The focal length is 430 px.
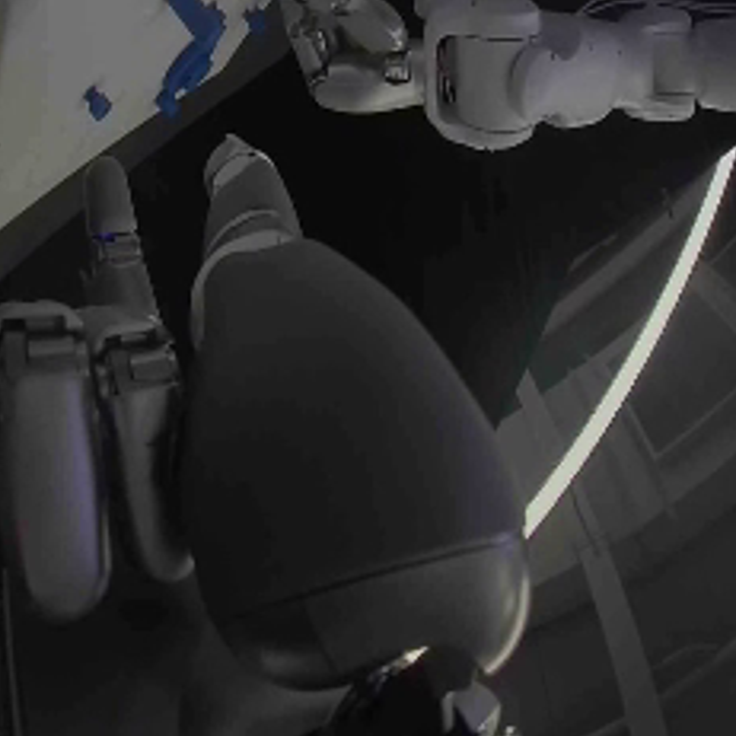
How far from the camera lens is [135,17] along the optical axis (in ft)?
0.567

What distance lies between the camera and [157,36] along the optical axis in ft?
0.728

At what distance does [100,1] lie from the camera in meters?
0.135

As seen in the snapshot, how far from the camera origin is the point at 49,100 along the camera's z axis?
0.512 ft

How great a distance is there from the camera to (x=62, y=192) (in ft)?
1.043

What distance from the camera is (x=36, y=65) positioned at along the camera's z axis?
12.5 cm

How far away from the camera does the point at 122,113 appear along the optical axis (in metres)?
0.294
